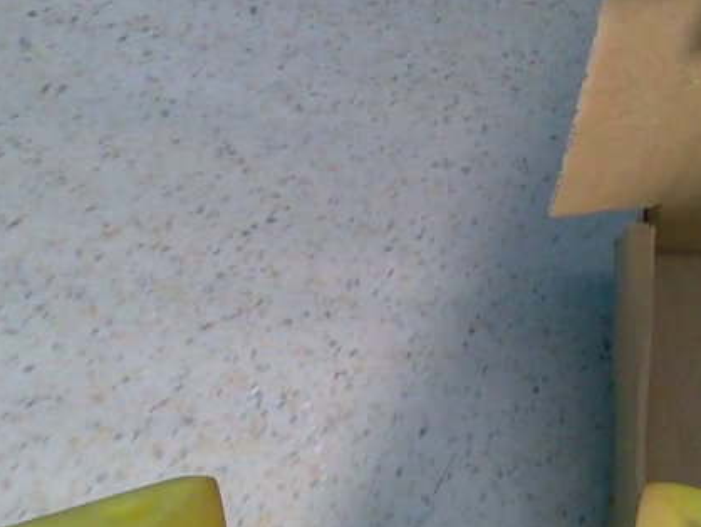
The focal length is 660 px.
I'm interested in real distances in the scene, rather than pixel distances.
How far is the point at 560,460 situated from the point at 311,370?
11.4 centimetres

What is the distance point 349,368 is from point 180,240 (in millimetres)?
91

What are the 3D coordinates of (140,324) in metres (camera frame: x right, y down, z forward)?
(-0.085, 0.025, 0.276)

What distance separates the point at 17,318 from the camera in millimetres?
274

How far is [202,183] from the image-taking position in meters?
0.297

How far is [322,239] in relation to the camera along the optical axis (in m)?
0.294

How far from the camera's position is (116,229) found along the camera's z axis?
288mm

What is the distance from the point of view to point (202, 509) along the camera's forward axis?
0.088 meters

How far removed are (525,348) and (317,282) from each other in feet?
0.317

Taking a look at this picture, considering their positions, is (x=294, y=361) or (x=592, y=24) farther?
(x=592, y=24)

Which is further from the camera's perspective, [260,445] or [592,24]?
[592,24]

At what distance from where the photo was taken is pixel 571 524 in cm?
26.4

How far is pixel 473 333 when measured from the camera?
0.286 metres

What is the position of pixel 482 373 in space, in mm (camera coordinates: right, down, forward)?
(58, 48, 281)

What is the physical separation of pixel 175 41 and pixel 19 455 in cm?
19.2

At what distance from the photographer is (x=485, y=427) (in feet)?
0.897

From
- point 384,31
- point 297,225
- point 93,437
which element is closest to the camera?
point 93,437

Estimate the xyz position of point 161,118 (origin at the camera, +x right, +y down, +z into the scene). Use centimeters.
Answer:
(-8.4, -6.5, 30.5)

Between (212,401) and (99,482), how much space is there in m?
0.050

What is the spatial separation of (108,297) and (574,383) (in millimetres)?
203

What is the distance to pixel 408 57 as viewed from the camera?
32.7 cm

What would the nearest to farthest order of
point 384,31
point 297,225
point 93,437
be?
point 93,437, point 297,225, point 384,31

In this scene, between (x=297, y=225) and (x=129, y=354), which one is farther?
(x=297, y=225)
